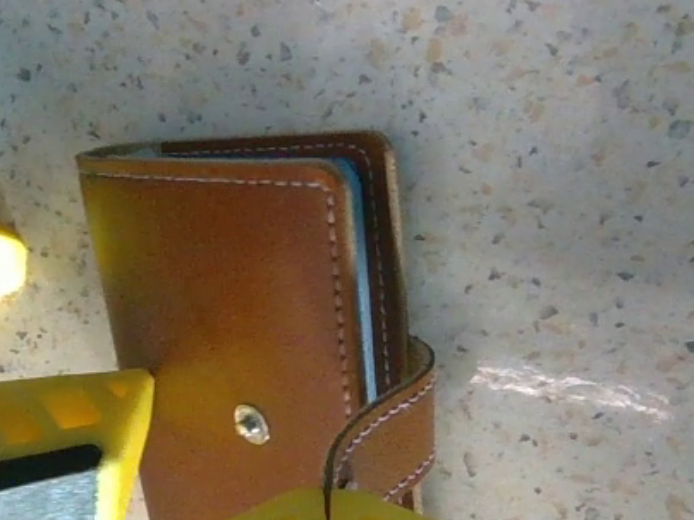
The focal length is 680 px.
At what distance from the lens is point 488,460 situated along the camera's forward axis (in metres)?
0.15

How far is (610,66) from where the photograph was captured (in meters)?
0.12

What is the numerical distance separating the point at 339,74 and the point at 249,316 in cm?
5.1

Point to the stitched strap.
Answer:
(394, 421)

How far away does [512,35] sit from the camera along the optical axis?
121mm

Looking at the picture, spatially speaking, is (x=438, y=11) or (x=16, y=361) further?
(x=16, y=361)

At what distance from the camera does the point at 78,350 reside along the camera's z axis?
18.5 cm

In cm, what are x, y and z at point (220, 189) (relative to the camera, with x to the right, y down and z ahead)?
(-2.3, -1.3, 12.1)

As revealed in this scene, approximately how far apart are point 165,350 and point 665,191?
0.10m

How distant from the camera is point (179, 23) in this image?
14.4 centimetres

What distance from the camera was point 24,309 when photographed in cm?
18.9

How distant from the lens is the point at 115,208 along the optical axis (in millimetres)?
141

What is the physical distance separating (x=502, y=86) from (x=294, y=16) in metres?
0.04

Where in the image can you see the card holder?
(231, 318)

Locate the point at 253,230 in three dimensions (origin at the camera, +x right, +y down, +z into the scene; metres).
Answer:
(-0.017, -0.005, 0.120)

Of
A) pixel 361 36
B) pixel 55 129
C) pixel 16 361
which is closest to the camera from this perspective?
pixel 361 36

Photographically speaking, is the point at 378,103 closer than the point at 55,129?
Yes

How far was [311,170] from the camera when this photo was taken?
0.11 metres
